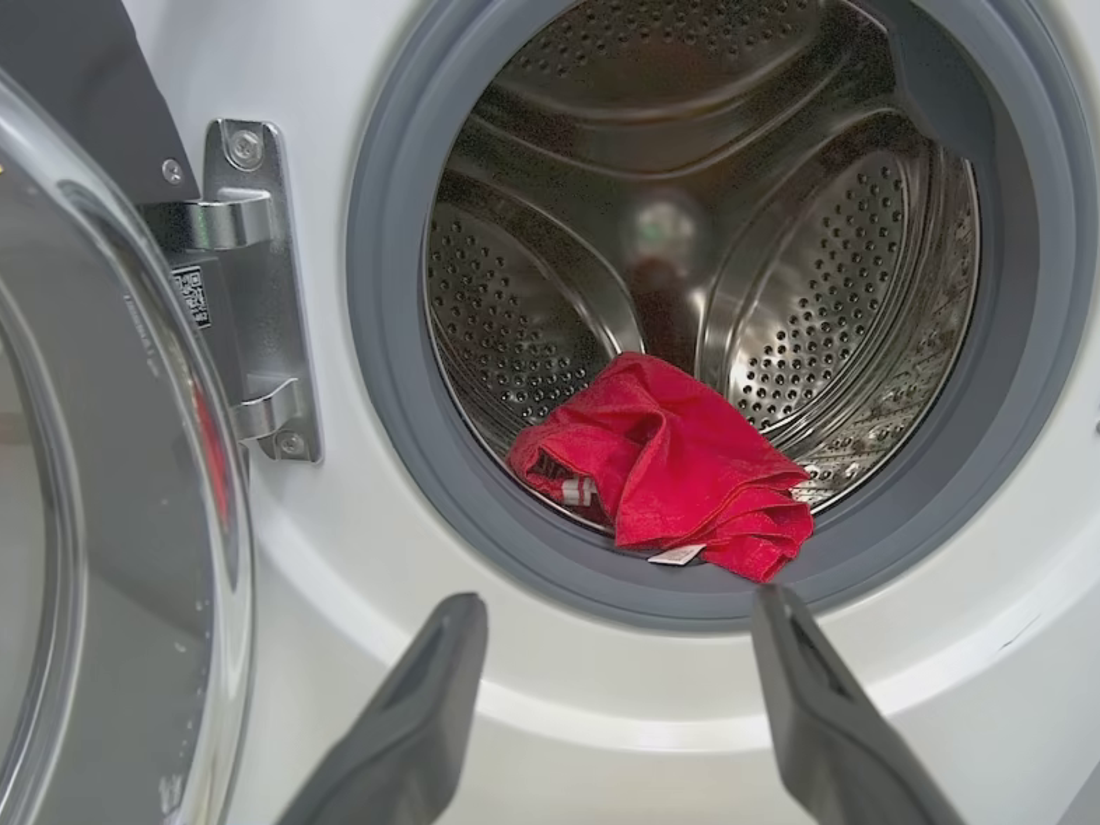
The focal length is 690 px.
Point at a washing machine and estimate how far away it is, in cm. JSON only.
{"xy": [200, 254], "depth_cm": 24.6}
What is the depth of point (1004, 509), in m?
0.365
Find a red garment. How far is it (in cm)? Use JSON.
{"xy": [692, 478], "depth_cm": 41.5}
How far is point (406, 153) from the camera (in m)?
0.269
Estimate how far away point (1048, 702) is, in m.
0.408
